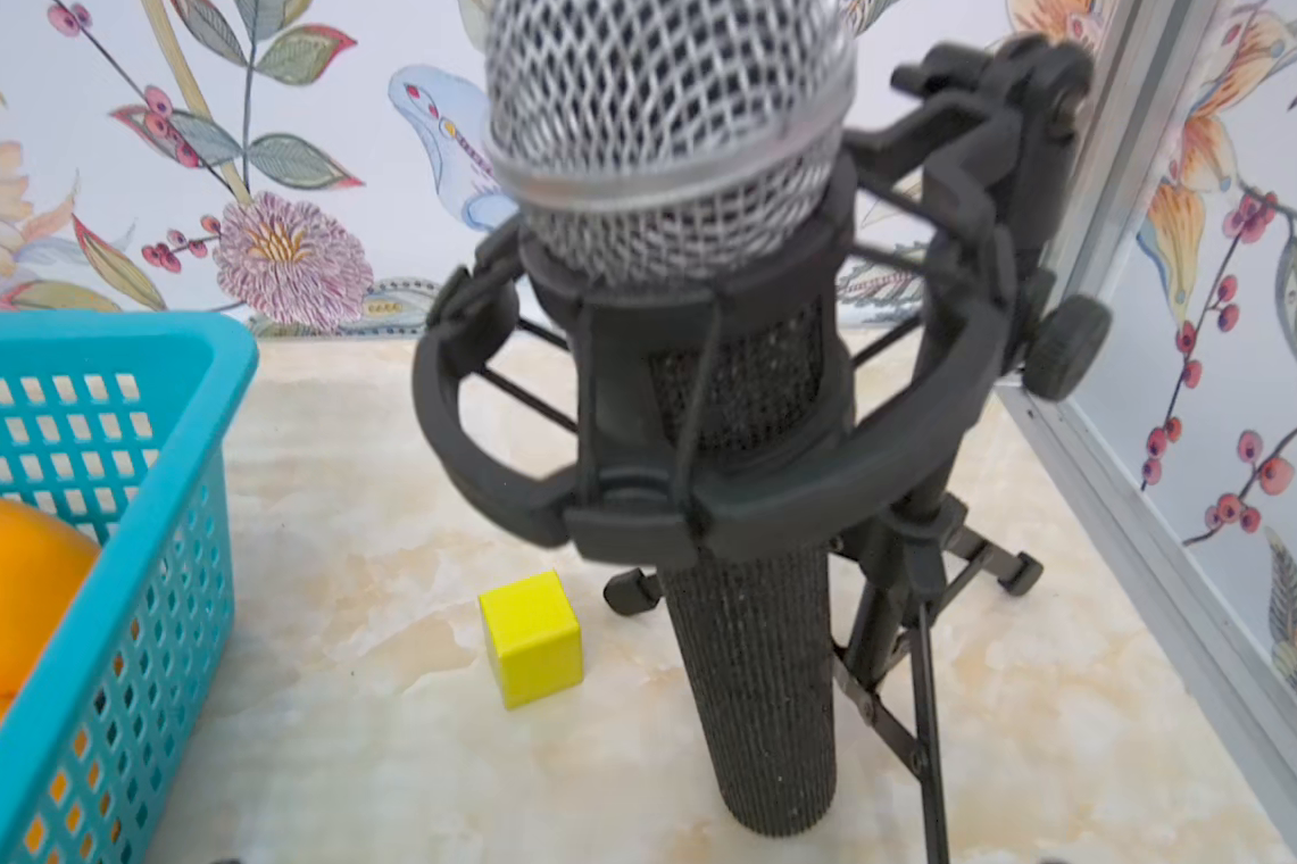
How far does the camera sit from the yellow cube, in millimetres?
258 mm
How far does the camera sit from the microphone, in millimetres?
90 mm
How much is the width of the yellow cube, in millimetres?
30 mm
